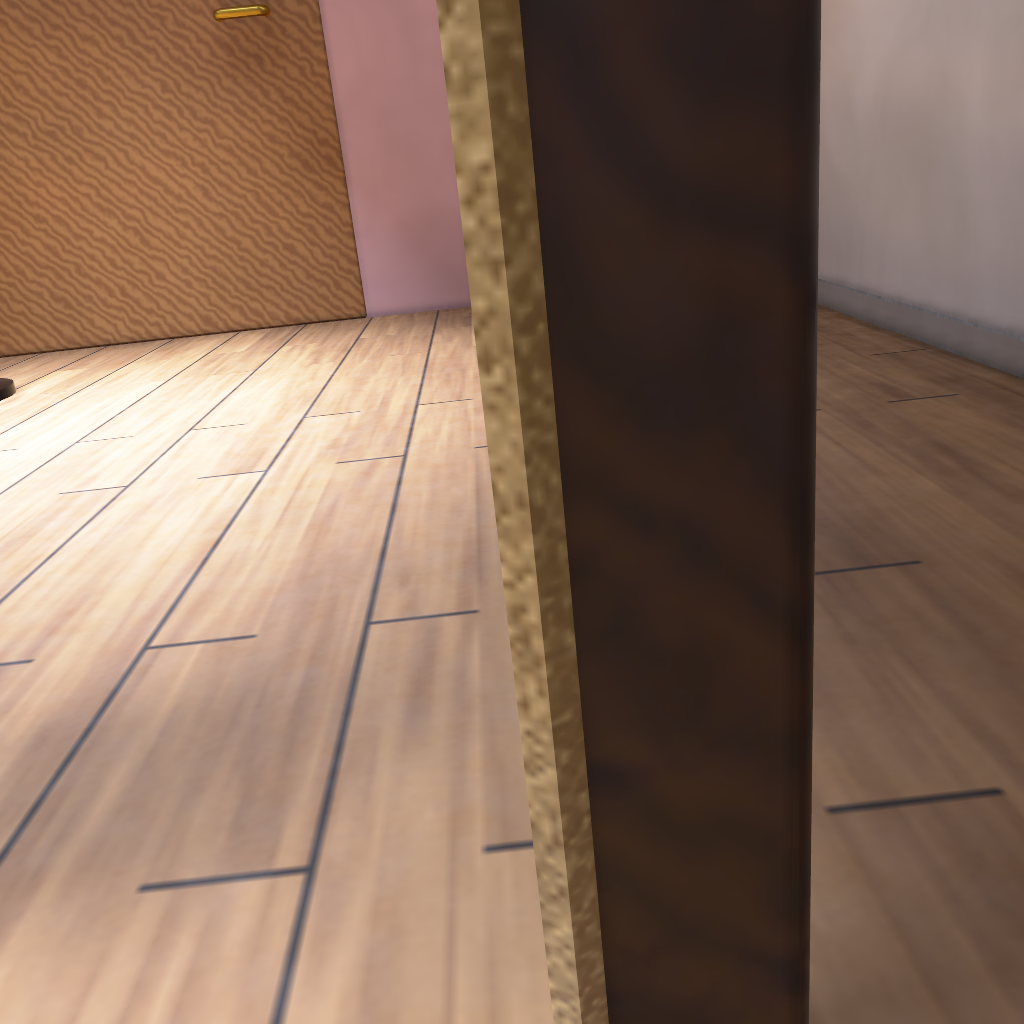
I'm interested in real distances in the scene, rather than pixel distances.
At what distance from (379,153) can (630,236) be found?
3.466m

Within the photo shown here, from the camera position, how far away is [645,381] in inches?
9.69

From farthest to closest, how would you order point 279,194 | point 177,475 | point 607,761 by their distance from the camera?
point 279,194, point 177,475, point 607,761

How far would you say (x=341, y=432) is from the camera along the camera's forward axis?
1940 mm

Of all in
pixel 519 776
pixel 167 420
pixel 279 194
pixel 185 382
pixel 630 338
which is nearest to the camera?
pixel 630 338

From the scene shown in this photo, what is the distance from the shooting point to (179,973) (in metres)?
0.612

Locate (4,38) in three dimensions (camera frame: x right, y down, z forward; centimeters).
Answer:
(-177.4, -165.5, 323.1)

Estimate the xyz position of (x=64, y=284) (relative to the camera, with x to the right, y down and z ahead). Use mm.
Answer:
(-1704, -866, 3520)

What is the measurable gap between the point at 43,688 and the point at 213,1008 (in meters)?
0.546

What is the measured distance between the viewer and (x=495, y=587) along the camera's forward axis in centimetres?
113.3

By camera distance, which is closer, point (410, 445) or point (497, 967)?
point (497, 967)

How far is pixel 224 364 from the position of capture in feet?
9.569

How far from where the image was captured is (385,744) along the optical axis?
0.838 meters

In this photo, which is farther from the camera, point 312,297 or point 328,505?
point 312,297

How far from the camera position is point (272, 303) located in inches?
140.86

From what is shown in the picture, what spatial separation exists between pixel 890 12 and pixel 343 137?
1941 mm

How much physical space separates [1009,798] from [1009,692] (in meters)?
0.154

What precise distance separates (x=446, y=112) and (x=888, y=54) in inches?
65.34

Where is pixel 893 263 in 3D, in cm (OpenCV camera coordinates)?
(96.7, -63.0, 234.2)

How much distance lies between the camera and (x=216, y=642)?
1.069 m

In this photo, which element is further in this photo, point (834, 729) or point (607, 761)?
point (834, 729)

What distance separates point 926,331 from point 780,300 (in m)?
2.156

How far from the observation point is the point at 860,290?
256.4cm
